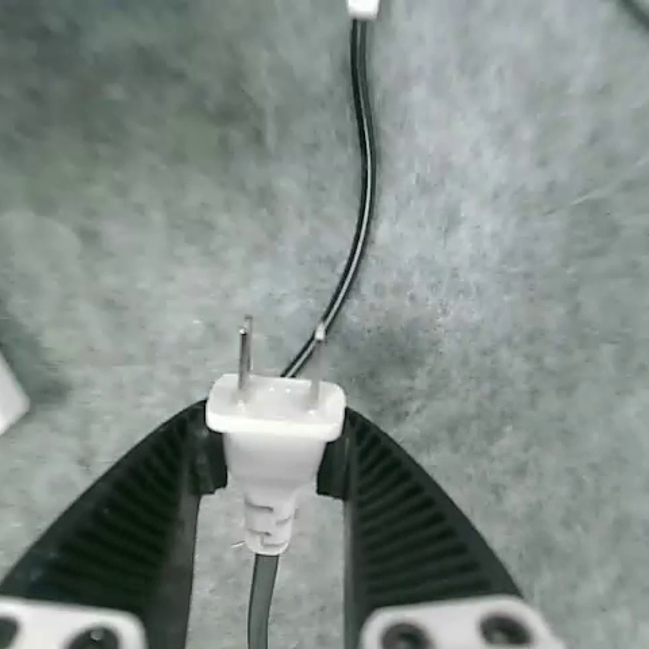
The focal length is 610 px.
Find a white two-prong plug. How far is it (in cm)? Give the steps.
Position in the image: (276, 422)
Endpoints: (206, 413), (318, 467)
Size in the image = √((318 − 206)² + (467 − 413)²) = 124 px
Real size ≈ 2.5 cm
Distance = focal length × real size / size in the image = 610 × 2.5 / 124 = 12.3 cm
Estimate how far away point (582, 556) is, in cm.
21.4
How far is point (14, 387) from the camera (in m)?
0.159
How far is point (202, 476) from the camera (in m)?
0.113
